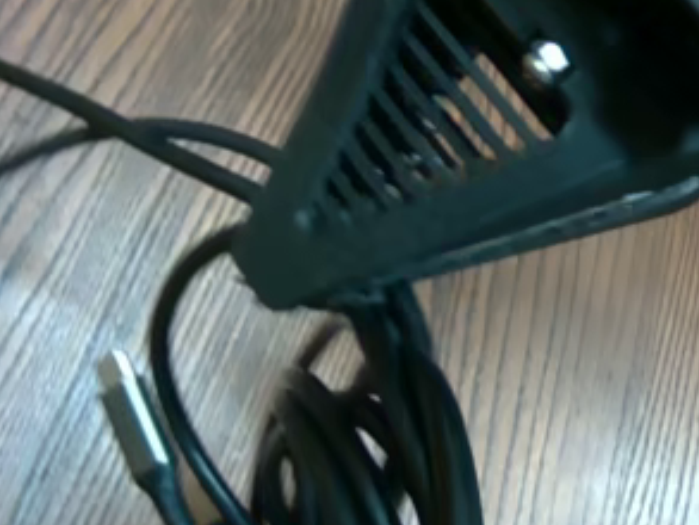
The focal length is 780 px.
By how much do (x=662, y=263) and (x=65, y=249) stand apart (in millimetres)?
240

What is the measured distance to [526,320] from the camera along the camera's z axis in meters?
0.31

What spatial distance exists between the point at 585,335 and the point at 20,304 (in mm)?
212

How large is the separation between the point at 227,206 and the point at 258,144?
2.7cm

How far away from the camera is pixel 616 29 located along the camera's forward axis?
0.11 meters

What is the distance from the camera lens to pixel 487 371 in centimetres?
30.4

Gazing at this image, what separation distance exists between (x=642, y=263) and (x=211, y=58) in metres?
0.20

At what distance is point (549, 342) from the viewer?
0.31 metres

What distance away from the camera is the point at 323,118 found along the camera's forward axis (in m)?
0.13

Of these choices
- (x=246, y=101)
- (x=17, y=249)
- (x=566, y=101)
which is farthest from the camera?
(x=246, y=101)

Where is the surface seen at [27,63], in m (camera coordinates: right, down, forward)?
(-0.113, -0.070, 0.305)

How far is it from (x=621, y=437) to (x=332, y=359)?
124 millimetres

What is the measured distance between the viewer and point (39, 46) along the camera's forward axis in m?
0.31

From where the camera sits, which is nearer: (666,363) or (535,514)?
(535,514)

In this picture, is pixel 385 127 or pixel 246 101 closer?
pixel 385 127

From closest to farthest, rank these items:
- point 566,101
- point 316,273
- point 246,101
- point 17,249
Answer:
point 566,101
point 316,273
point 17,249
point 246,101

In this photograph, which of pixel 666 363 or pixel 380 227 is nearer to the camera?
pixel 380 227

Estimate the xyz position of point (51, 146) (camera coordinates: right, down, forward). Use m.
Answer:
(-0.103, -0.040, 0.298)

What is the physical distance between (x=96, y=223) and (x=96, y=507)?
9.8 centimetres

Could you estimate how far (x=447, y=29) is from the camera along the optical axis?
0.414ft

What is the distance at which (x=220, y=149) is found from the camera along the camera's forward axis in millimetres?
310

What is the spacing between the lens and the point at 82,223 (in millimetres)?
292

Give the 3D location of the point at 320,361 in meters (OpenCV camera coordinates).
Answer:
(-0.010, 0.037, 0.293)
